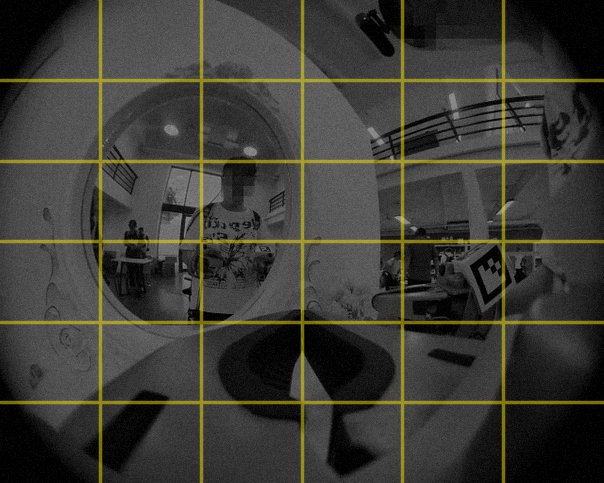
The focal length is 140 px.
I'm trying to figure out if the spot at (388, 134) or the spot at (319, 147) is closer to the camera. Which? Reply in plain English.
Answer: The spot at (319, 147) is nearer.
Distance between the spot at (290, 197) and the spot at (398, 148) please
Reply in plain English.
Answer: I'd say 365 centimeters.
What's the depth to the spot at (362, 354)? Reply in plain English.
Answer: 5 centimeters or so.
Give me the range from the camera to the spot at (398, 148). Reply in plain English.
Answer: Roughly 250 centimeters from the viewpoint.
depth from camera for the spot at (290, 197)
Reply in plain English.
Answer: Around 34 centimeters.
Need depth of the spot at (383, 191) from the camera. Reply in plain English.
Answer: Estimated at 265 centimeters.
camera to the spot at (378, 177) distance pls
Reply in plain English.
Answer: About 259 centimeters from the camera.
